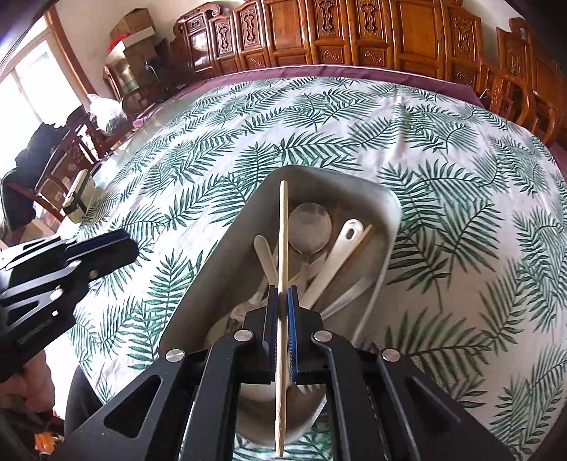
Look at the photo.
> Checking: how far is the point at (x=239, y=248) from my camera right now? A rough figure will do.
about 0.19 m
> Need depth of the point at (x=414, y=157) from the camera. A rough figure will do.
about 0.24 m
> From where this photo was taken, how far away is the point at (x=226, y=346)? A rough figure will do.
about 0.07 m
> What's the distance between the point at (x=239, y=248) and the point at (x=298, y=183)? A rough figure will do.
about 0.08 m
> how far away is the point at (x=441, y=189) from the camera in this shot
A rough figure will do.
about 0.21 m
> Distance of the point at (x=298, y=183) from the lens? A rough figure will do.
about 0.21 m
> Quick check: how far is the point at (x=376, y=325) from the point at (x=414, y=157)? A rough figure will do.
about 0.23 m
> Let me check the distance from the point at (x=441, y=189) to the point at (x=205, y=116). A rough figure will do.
about 0.53 m
